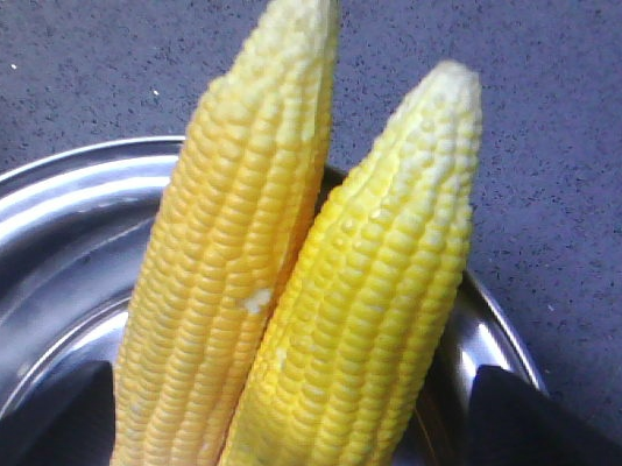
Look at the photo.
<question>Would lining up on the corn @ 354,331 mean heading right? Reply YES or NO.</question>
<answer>YES</answer>
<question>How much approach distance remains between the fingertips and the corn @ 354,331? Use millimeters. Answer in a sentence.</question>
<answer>In the pointing direction, the distance still to close between the jaws and the corn @ 354,331 is 14 mm.</answer>
